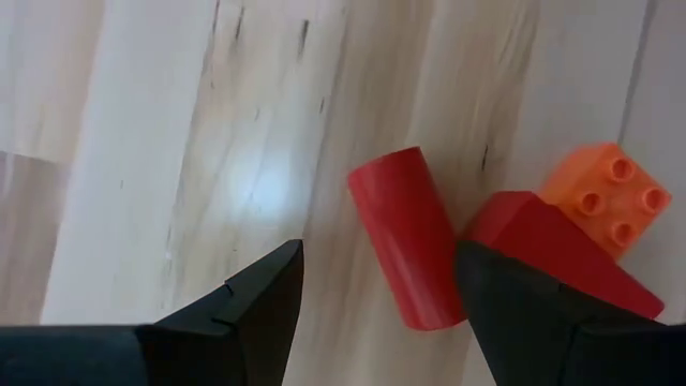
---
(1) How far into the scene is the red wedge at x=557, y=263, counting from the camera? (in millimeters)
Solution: 116mm
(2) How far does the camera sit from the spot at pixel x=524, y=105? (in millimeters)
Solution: 145mm
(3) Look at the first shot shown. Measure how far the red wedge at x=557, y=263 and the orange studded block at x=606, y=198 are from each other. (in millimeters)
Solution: 33mm
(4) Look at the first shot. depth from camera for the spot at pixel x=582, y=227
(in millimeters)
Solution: 124mm
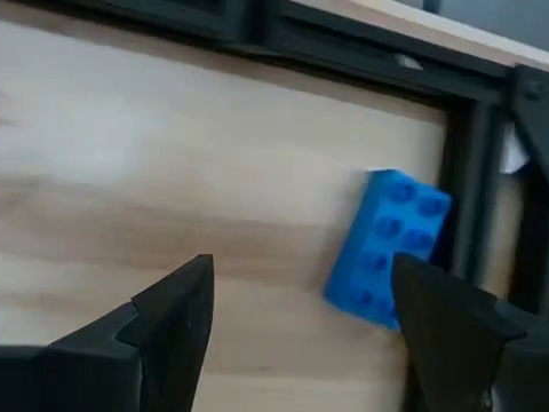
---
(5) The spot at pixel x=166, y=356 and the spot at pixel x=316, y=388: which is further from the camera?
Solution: The spot at pixel x=316, y=388
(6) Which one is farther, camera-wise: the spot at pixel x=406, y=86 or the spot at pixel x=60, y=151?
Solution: The spot at pixel x=406, y=86
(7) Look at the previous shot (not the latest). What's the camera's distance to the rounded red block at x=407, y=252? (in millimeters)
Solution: 117mm
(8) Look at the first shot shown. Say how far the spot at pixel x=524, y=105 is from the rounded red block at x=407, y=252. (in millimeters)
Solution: 83mm
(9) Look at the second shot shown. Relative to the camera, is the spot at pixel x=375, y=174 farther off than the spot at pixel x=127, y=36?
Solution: Yes
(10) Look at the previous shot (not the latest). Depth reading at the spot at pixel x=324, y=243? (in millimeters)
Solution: 143mm
